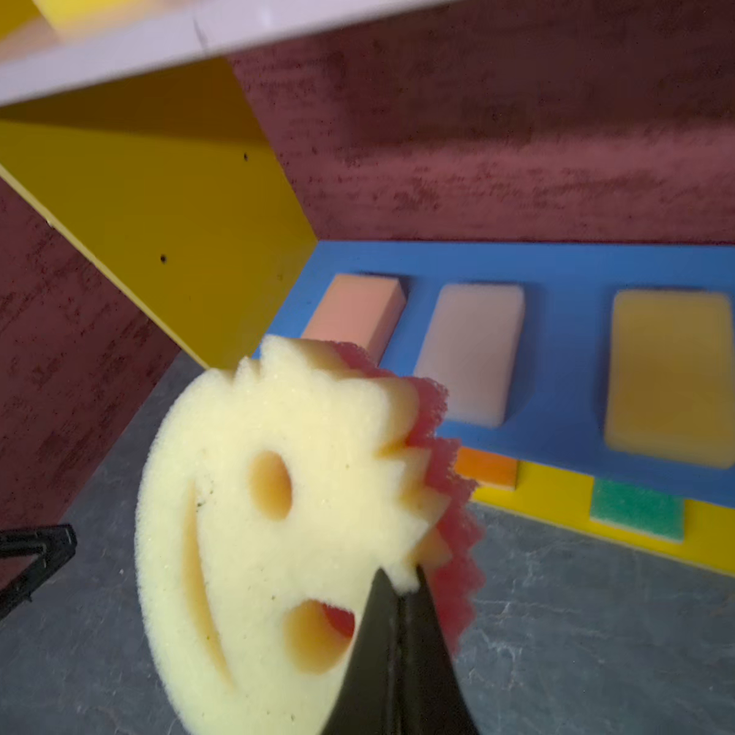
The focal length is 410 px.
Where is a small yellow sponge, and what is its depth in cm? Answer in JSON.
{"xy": [674, 389], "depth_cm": 25.5}
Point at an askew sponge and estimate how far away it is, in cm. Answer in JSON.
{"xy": [302, 486], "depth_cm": 9.6}
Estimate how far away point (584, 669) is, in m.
0.33
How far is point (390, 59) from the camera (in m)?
0.43
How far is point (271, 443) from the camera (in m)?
0.10
